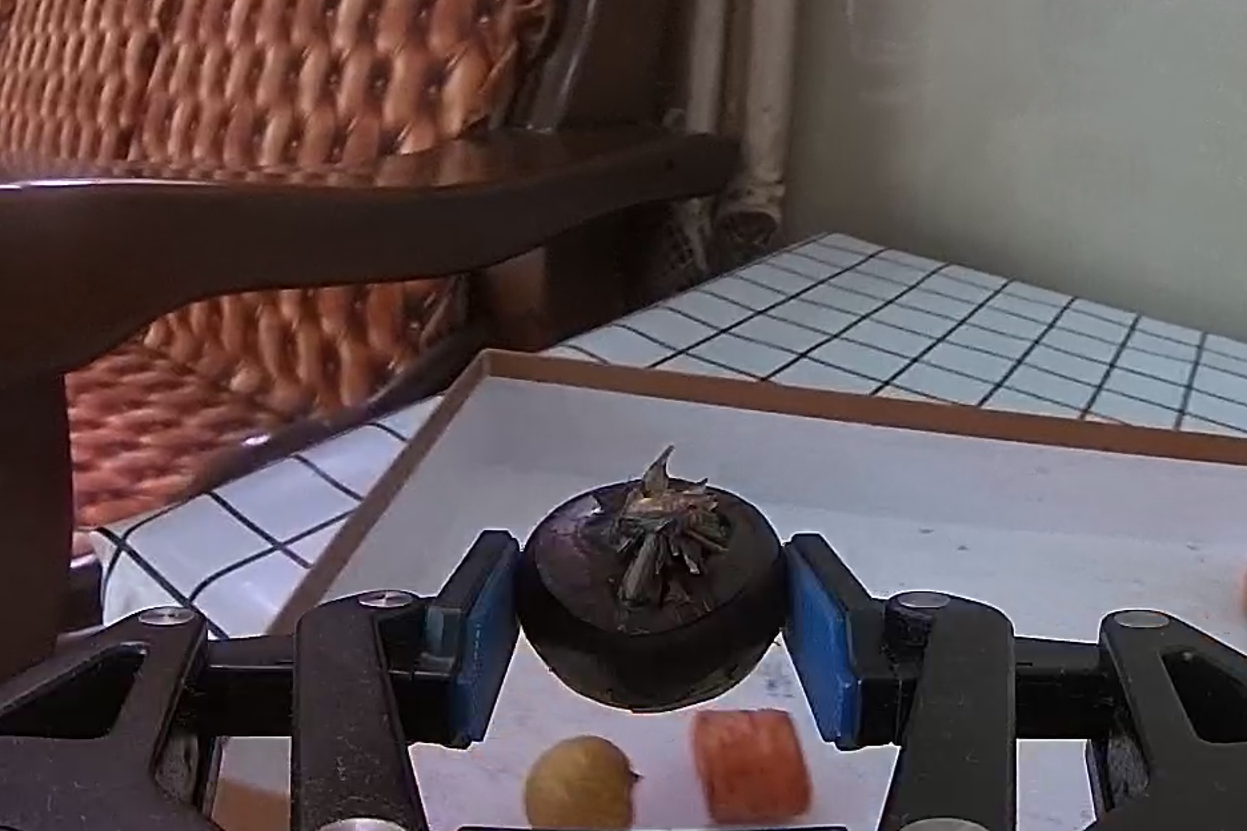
If the white cardboard tray at (921, 449) were pushed directly toward the centre of the photo, which way would it move in the image, left or right? Left
Suppose the lens is sharp at the distance of the small yellow fruit at (580, 782). Is the dark purple mangosteen at (650, 615) blurry from being in front of the focus or behind the focus? In front of the focus
Sweeping upward from the bottom border of the picture, would the dark purple mangosteen at (650, 615) be reached after the small yellow fruit at (580, 782)? Yes
Scanning the photo from its right edge to its left, does the centre come before or after the white cardboard tray at (921, 449)? After
